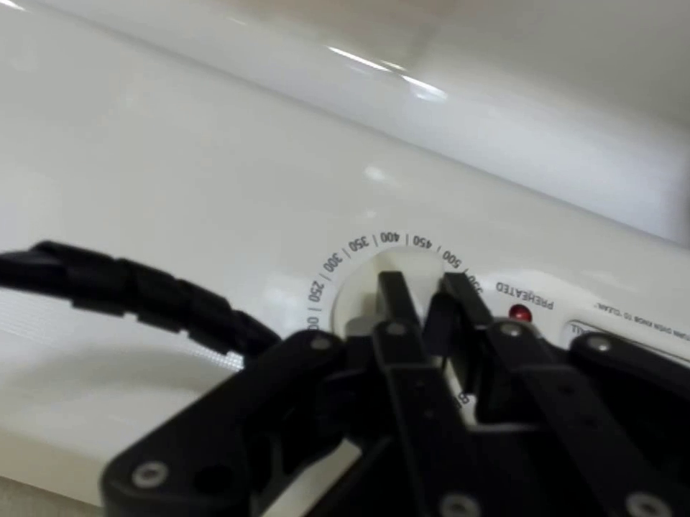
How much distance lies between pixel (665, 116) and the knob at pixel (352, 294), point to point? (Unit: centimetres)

Just about 26.6 centimetres.

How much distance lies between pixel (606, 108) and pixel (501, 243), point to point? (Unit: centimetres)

Just about 18.1 centimetres.

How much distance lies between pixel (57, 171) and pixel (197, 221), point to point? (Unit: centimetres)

Just about 5.2 centimetres.

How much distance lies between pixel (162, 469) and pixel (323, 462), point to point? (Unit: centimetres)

Just about 9.1 centimetres.

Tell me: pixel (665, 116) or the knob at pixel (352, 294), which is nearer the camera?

The knob at pixel (352, 294) is nearer the lens.

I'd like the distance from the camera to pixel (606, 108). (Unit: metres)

0.335 metres.

